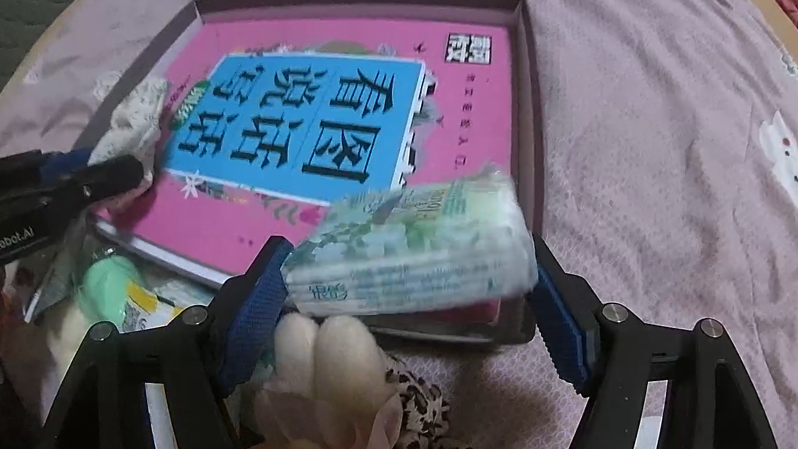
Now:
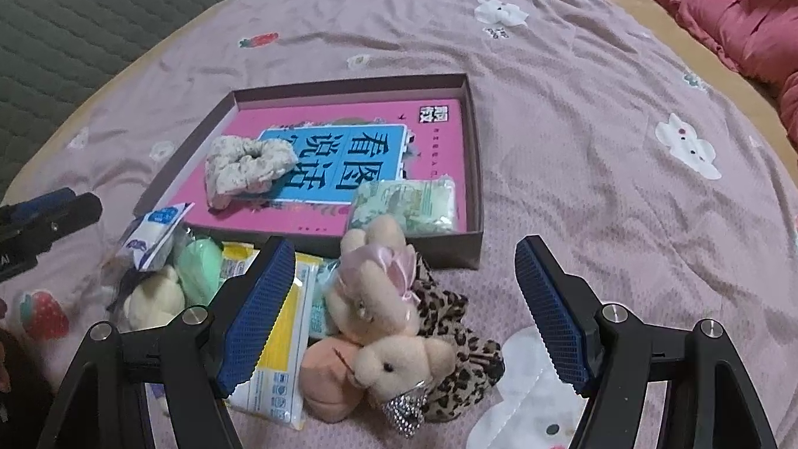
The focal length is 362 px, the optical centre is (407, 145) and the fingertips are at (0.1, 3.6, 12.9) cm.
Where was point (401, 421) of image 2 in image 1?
out of view
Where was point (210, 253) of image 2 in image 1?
[114, 283]
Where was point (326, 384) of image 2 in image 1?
out of view
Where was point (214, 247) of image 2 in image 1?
[119, 274]
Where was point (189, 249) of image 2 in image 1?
[93, 271]
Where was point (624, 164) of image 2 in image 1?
[727, 185]
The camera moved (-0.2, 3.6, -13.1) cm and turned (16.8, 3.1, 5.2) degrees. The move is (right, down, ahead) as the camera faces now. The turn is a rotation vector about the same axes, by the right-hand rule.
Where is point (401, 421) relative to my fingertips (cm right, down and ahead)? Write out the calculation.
Same point in image 1: out of view, so can't triangulate
Depth ≈ 13.2 cm
Right of the camera ≈ -0.3 cm
Down from the camera ≈ 12.7 cm
Offset = (right, down, depth) - fingertips = (-0.3, 12.7, 13.2) - (0.1, 3.6, 12.9) = (-0.4, 9.1, 0.3) cm
Between the fingers? no
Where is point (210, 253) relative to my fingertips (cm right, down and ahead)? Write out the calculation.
Same point in image 1: (114, 283)
Lens distortion: too large to triangulate
Depth ≈ 22.2 cm
Right of the camera ≈ -14.0 cm
Down from the camera ≈ 7.6 cm
Offset = (right, down, depth) - fingertips = (-14.0, 7.6, 22.2) - (0.1, 3.6, 12.9) = (-14.1, 4.0, 9.3) cm
Between the fingers? no
